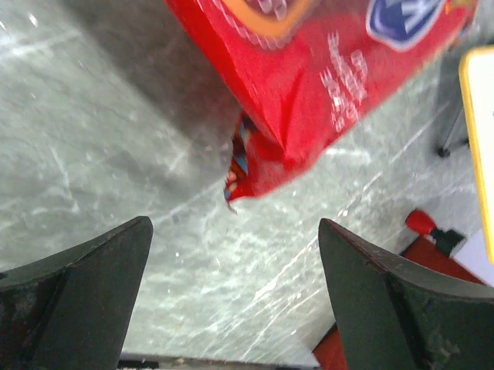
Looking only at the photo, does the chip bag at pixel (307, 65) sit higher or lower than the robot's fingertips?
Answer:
higher
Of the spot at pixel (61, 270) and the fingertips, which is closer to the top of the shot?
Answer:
the fingertips
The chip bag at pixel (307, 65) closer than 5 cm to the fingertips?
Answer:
nope
